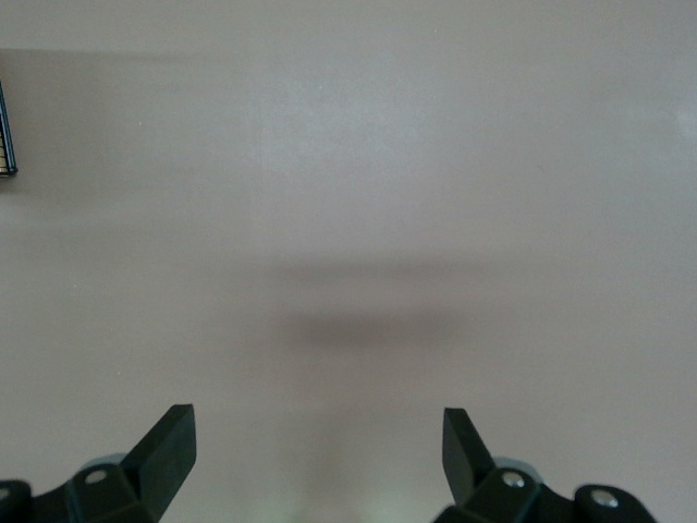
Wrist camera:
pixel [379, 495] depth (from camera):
65.1 centimeters
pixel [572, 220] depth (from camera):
57.3 centimeters
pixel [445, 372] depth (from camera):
61.3 centimeters
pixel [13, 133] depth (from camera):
55.2 centimeters
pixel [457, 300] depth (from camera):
59.4 centimeters
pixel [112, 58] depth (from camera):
53.5 centimeters
